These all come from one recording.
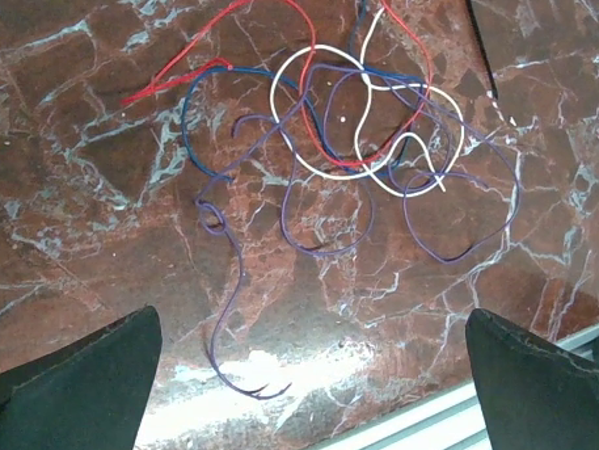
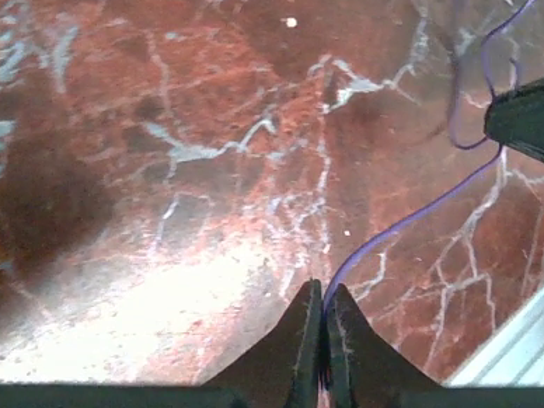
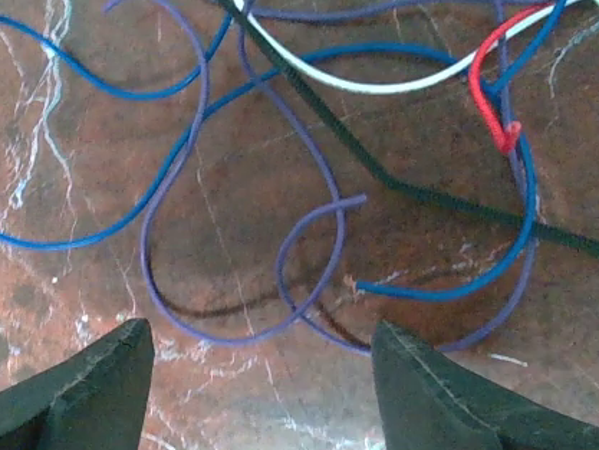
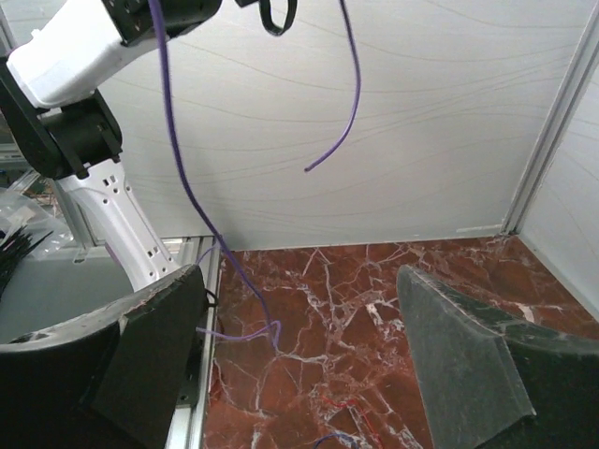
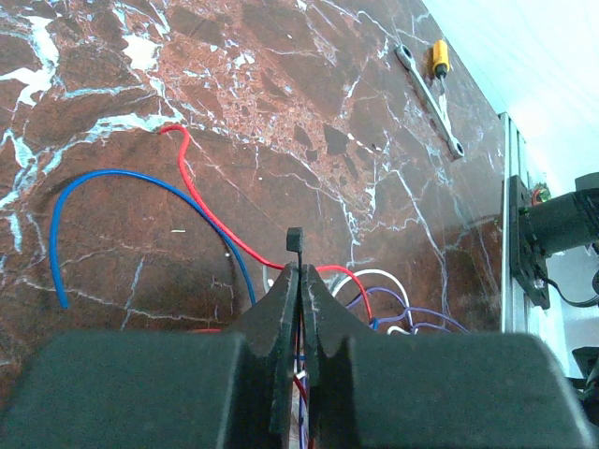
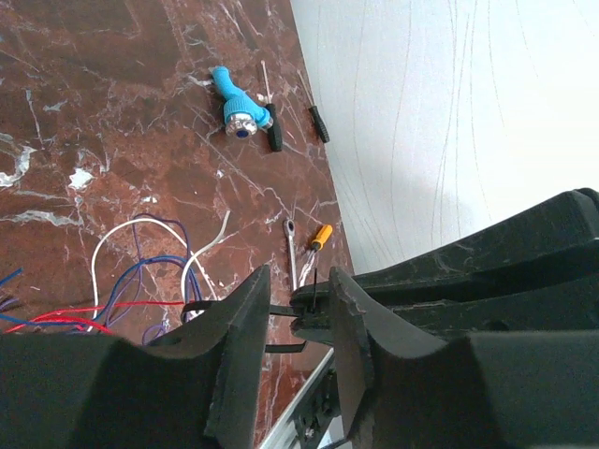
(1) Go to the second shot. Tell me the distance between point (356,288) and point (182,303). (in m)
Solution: 0.088
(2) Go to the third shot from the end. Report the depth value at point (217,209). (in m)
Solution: 0.813
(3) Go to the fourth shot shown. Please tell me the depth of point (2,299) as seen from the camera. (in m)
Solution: 0.693
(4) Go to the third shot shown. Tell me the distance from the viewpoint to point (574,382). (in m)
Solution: 0.146
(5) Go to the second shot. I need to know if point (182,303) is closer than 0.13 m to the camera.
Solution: no
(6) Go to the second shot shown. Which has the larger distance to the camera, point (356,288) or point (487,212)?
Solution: point (487,212)
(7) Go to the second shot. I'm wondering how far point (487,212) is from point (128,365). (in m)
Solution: 0.218
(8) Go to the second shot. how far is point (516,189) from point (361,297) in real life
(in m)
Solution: 0.145
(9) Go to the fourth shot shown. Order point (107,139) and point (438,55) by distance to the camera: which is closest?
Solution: point (107,139)
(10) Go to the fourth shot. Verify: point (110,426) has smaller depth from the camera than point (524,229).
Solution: yes
